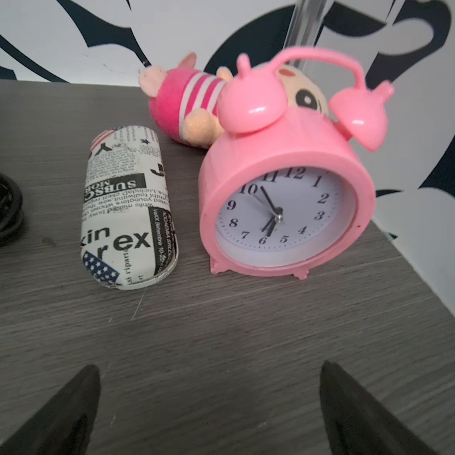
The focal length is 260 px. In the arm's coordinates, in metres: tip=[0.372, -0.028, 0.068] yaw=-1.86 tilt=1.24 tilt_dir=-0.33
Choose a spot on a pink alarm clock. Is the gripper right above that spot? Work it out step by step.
Pink alarm clock: pixel (282, 205)
Spot straight below the gripper: (204, 409)
Gap right in the picture ≈ 0.039 m
Gap up in the picture ≈ 0.089 m
Picture right, in the arm's axes = (cos(yaw), sin(yaw)) = (cos(-1.86), sin(-1.86)) = (-0.285, -0.958)
Picture up, in the arm's axes = (-sin(yaw), cos(yaw)) = (0.958, -0.285)
Move = gap right × picture right + gap up × picture up = 0.039 × (-0.285, -0.958) + 0.089 × (0.958, -0.285) = (0.074, -0.063) m
Target = tip + move = (0.372, -0.028) + (0.074, -0.063) = (0.446, -0.091) m
Length of the move = √(0.074² + (-0.063)²) = 0.097 m
Lined up (within 0.02 m)? 0.097 ≥ 0.02, so no
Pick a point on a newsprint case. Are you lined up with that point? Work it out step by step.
Newsprint case: pixel (126, 209)
Spot straight below the gripper: (204, 409)
Gap right in the picture ≈ -0.057 m
Gap up in the picture ≈ 0.094 m
Picture right, in the arm's axes = (cos(yaw), sin(yaw)) = (cos(-1.86), sin(-1.86)) = (-0.285, -0.958)
Picture up, in the arm's axes = (-sin(yaw), cos(yaw)) = (0.958, -0.285)
Move = gap right × picture right + gap up × picture up = -0.057 × (-0.285, -0.958) + 0.094 × (0.958, -0.285) = (0.106, 0.028) m
Target = tip + move = (0.372, -0.028) + (0.106, 0.028) = (0.478, 0.000) m
Length of the move = √(0.106² + 0.028²) = 0.110 m
Lined up (within 0.02 m)? 0.110 ≥ 0.02, so no
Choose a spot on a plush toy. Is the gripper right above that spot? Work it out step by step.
Plush toy: pixel (183, 102)
Spot straight below the gripper: (204, 409)
Gap right in the picture ≈ -0.032 m
Gap up in the picture ≈ 0.212 m
Picture right, in the arm's axes = (cos(yaw), sin(yaw)) = (cos(-1.86), sin(-1.86)) = (-0.285, -0.958)
Picture up, in the arm's axes = (-sin(yaw), cos(yaw)) = (0.958, -0.285)
Move = gap right × picture right + gap up × picture up = -0.032 × (-0.285, -0.958) + 0.212 × (0.958, -0.285) = (0.212, -0.030) m
Target = tip + move = (0.372, -0.028) + (0.212, -0.030) = (0.584, -0.058) m
Length of the move = √(0.212² + (-0.030)²) = 0.214 m
Lined up (within 0.02 m)? 0.214 ≥ 0.02, so no
